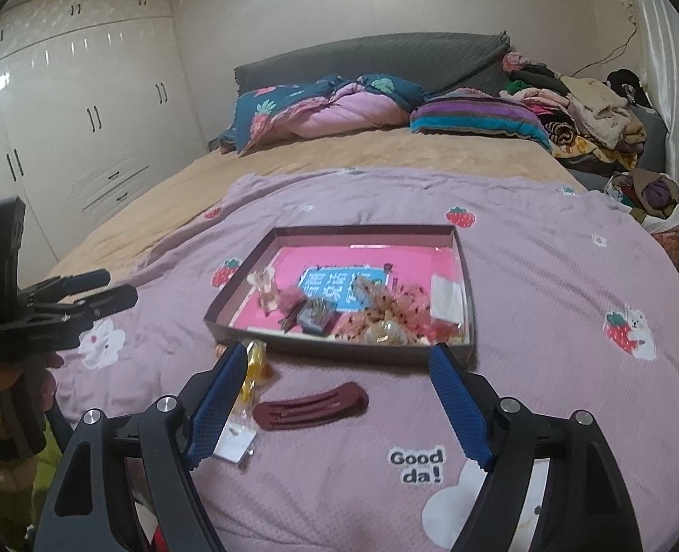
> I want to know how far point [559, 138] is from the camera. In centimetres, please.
104.8cm
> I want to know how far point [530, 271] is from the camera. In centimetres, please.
33.7cm
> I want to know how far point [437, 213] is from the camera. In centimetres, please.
50.8cm
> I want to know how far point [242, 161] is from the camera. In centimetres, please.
125.1cm
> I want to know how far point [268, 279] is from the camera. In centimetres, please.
37.1cm
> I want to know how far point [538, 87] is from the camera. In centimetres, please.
108.8cm
